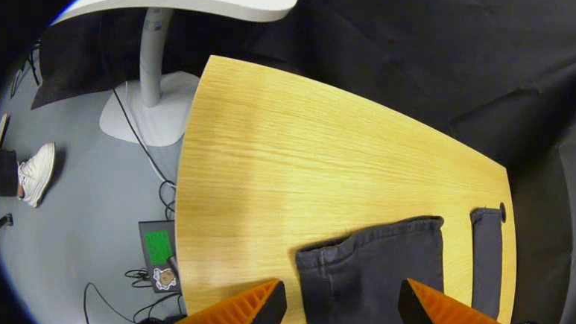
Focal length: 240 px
1. If I'm looking through this camera, how far away is the wooden table near (293, 151)?
(A) 315 millimetres
(B) 573 millimetres
(C) 173 millimetres
(C)
2. Is the dark jeans near (371, 322) less than 80 millimetres out from the lens?
(A) Yes
(B) No
(B)
3. Which one is closer up, pixel (205, 302) or pixel (366, 316)?
(A) pixel (366, 316)
(B) pixel (205, 302)
(B)
4. For pixel (480, 100) and pixel (314, 272), how much farther from the camera is the first?
(A) 1732 millimetres
(B) 404 millimetres
(C) 195 millimetres
(D) 837 millimetres
(B)
5. how about pixel (203, 113), is it farther than 330 millimetres from the camera
(A) Yes
(B) No
(B)
6. Calculate the distance from the wooden table near (293, 151) to pixel (480, 100).
(A) 722 millimetres
(B) 1981 millimetres
(C) 1196 millimetres
(A)
7. From this vantage point, how far off is pixel (241, 103)?
(A) 100 millimetres
(B) 60 millimetres
(C) 166 millimetres
(C)
8. How far away from the viewer does pixel (256, 153) sit?
(A) 311 millimetres
(B) 159 millimetres
(C) 81 millimetres
(D) 609 millimetres
(B)
